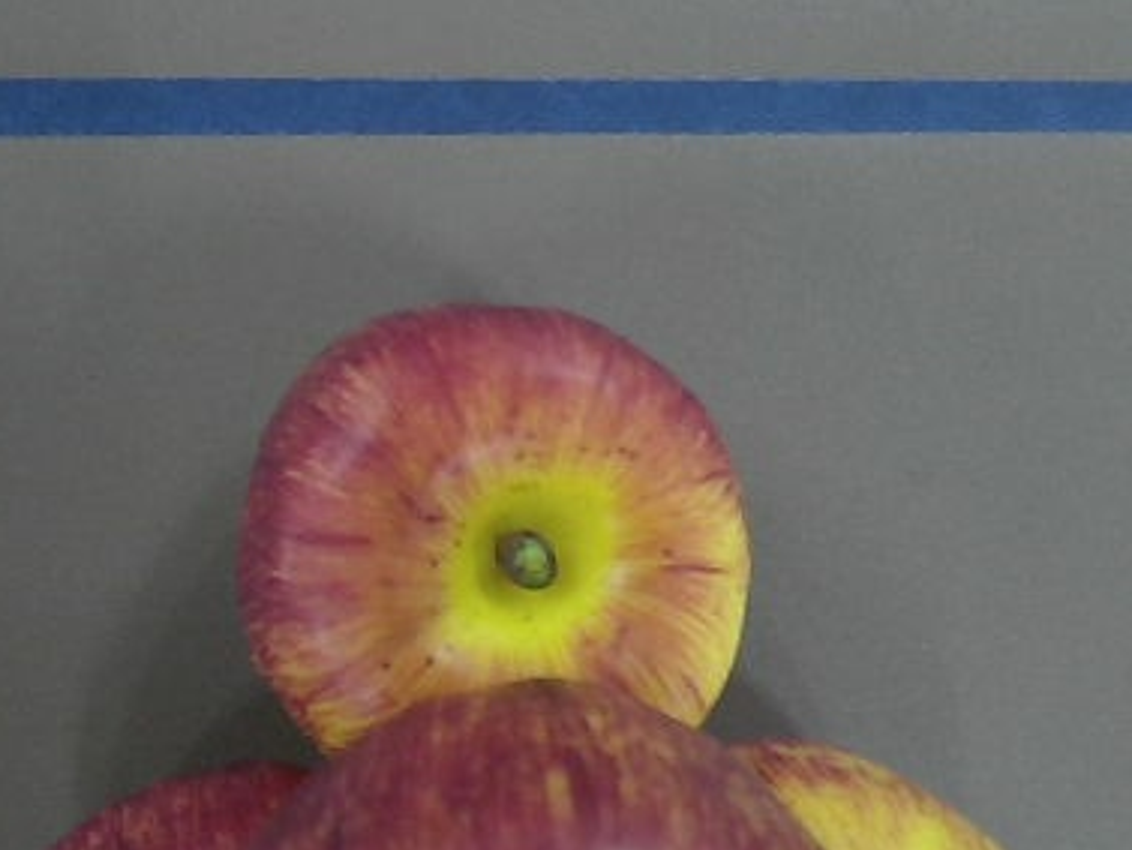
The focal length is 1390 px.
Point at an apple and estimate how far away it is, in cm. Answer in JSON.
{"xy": [499, 500], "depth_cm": 17.9}
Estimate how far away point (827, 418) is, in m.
0.244
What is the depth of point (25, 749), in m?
0.220
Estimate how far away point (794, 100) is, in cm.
24.7
